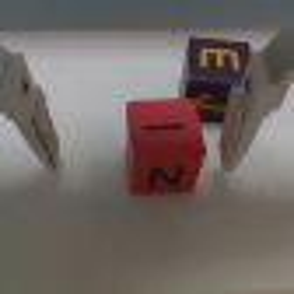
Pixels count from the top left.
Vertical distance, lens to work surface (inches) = 6.7
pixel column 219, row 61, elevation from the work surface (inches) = 1.2
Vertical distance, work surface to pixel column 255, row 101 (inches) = 2.3
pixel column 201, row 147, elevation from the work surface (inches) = 1.5
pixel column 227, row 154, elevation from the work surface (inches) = 0.7
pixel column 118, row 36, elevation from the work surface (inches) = 0.0
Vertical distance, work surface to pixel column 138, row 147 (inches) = 1.5
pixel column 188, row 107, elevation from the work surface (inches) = 1.5
